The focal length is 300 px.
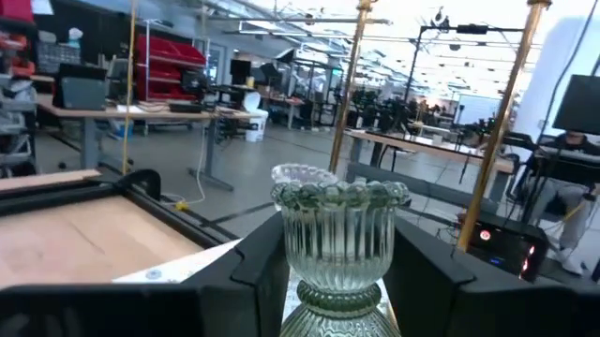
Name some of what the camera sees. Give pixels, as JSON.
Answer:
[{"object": "greenish glass holder", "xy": [339, 233]}]

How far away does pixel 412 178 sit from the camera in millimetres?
2535

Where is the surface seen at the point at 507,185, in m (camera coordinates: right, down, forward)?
(1.479, 0.110, 2.162)

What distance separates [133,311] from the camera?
0.036 metres

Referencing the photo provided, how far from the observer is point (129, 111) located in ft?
6.859

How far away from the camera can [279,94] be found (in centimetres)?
566.3

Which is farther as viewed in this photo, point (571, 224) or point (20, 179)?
point (571, 224)

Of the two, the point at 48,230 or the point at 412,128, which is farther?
the point at 412,128

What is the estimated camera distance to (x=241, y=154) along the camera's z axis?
4389 mm

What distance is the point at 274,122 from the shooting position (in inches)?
233.42

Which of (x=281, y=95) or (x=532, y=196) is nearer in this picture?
(x=532, y=196)

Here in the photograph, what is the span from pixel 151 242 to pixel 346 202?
0.486 meters

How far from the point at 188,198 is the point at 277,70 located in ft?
11.717

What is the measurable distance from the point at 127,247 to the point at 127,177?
22.6 cm

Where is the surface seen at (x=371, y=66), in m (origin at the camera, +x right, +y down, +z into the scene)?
(1.078, -1.584, 4.638)

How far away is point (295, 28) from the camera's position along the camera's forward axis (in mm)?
5307

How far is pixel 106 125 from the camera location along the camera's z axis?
300.7 cm

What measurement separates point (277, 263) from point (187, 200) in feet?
9.136
